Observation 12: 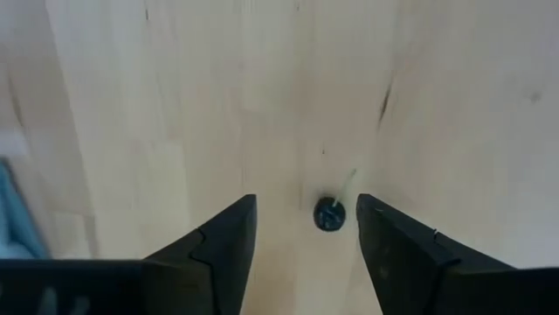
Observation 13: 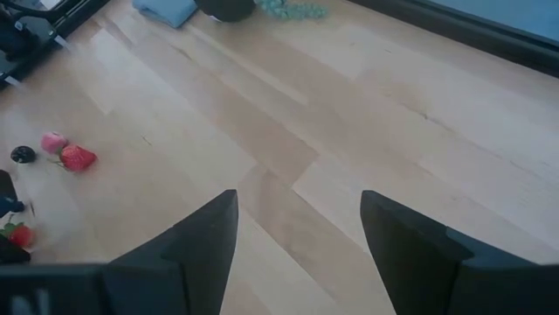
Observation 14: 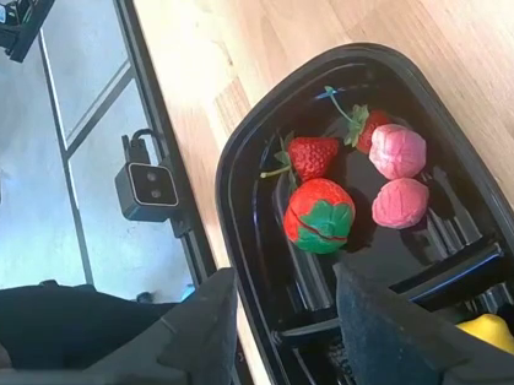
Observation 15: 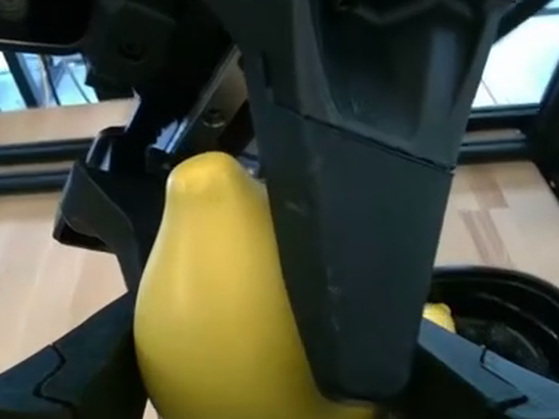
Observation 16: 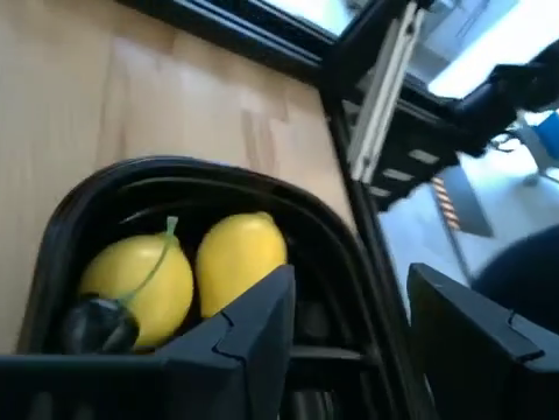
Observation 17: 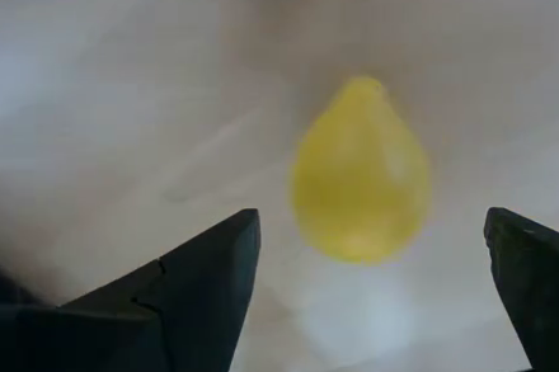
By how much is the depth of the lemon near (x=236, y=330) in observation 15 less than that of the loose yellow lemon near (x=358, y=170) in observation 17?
69 millimeters
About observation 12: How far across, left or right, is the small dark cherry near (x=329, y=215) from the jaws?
right by 24 millimeters
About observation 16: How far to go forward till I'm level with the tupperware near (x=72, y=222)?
27 millimeters
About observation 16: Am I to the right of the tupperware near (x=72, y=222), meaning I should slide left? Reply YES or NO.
YES
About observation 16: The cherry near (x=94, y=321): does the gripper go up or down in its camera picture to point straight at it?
down
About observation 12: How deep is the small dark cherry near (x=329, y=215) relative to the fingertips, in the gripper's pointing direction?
85 millimeters
